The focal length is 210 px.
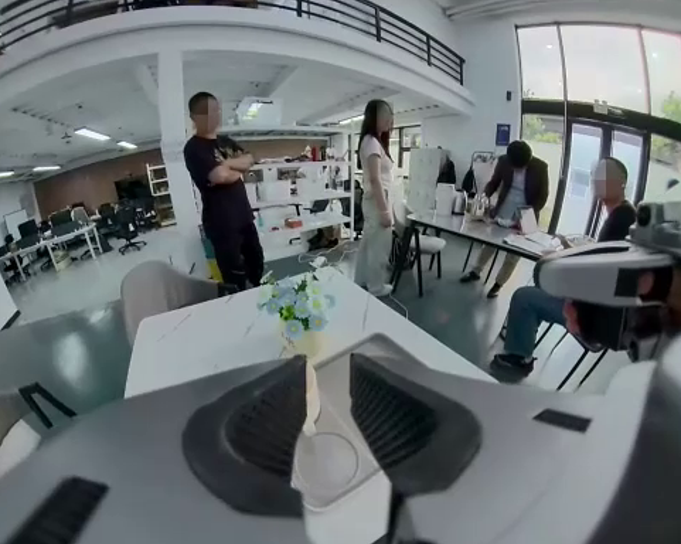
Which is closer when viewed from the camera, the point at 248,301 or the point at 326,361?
the point at 326,361

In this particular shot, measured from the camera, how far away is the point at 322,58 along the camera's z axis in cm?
170.8

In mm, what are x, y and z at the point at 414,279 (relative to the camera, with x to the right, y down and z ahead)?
(792, 91, 2258)

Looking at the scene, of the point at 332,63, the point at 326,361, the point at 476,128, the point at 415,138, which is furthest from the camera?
the point at 415,138

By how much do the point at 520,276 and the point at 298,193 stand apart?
2.94 m

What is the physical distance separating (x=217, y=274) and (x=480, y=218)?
2.49 metres

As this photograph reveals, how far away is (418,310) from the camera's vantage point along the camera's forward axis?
182.1 cm

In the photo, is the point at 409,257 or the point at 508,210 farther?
the point at 409,257

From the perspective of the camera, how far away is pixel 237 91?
2634mm

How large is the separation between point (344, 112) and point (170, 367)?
519.0 cm

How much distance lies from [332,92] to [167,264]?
4119 mm

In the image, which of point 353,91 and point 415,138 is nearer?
point 353,91

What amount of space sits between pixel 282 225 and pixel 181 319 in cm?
224.5

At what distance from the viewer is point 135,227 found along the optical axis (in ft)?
10.99

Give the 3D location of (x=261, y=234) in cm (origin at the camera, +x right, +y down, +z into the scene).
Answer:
(-96.5, -45.0, 246.5)

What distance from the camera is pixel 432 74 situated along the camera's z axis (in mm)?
2497

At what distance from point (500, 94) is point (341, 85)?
3237mm

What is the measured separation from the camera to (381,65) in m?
2.08

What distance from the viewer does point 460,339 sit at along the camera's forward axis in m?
1.50

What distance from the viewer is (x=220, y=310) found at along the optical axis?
59.7cm

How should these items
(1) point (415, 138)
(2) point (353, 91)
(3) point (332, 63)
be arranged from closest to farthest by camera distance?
1. (3) point (332, 63)
2. (2) point (353, 91)
3. (1) point (415, 138)

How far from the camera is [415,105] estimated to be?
3.95m

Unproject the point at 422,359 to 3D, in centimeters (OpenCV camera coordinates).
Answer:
(18.6, 19.9, 46.1)
